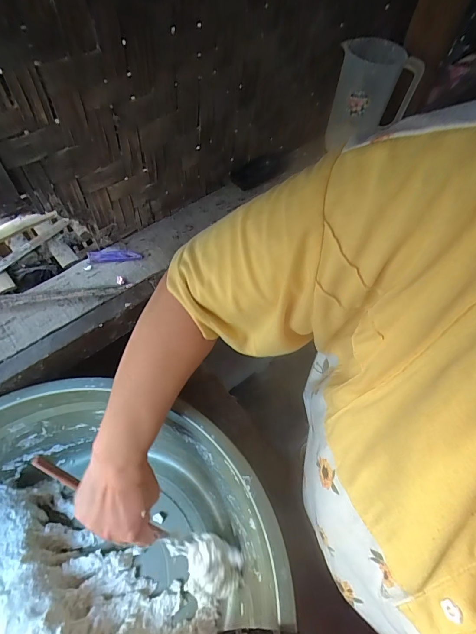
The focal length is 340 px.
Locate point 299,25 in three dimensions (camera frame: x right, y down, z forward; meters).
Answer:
(0.094, -0.447, 0.523)

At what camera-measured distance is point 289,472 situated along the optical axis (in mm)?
563

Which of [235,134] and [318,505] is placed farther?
[235,134]

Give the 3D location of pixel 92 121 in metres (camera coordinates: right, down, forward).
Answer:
(-0.186, -0.251, 0.437)

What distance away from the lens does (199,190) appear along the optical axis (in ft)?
2.16

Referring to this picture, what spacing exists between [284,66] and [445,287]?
22.29 inches

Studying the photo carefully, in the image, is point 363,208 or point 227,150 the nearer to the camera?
point 363,208

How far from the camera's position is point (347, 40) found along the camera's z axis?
1.986 ft

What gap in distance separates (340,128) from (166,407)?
0.66 metres

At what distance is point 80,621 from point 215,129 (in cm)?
69.4

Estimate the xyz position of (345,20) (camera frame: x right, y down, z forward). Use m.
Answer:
(0.183, -0.504, 0.578)

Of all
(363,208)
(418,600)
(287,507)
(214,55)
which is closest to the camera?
(363,208)

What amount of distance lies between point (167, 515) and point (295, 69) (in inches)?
29.06

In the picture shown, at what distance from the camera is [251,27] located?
46.9 centimetres

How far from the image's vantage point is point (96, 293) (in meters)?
0.53

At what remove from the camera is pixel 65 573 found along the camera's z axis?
1.355 ft

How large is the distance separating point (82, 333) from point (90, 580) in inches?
11.86

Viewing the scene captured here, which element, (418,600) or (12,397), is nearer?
(418,600)

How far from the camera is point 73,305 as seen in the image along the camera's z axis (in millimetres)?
526

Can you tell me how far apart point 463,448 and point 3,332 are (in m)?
0.56

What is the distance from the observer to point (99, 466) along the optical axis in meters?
0.33

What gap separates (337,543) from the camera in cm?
27.4

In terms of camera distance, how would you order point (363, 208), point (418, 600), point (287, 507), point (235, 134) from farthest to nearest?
point (235, 134)
point (287, 507)
point (418, 600)
point (363, 208)
